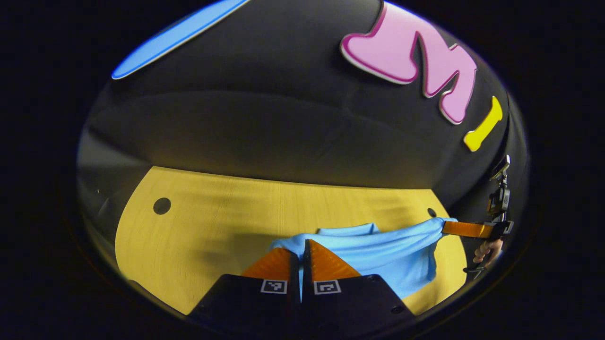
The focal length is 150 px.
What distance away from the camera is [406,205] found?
0.415m

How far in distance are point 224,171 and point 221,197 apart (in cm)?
7.1

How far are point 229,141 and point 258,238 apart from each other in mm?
213

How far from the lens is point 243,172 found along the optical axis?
1.081 feet

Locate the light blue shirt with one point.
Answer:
(378, 255)

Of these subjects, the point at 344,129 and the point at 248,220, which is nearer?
the point at 344,129

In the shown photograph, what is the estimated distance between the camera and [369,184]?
0.413m

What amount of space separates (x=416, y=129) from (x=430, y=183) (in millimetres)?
433

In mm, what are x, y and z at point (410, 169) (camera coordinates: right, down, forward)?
(302, -10, 340)

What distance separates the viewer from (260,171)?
0.328m

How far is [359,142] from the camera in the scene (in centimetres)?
24.9

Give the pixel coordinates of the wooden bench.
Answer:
(212,226)

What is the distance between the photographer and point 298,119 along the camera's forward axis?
0.201 meters

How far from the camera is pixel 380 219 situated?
1.157ft

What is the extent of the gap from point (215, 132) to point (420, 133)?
0.377 m

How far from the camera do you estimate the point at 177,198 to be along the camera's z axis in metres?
0.270

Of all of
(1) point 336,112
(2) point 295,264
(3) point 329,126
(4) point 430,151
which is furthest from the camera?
(4) point 430,151

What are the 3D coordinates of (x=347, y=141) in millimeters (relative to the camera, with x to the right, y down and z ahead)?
(79, -61, 247)

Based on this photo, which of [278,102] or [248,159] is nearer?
[278,102]
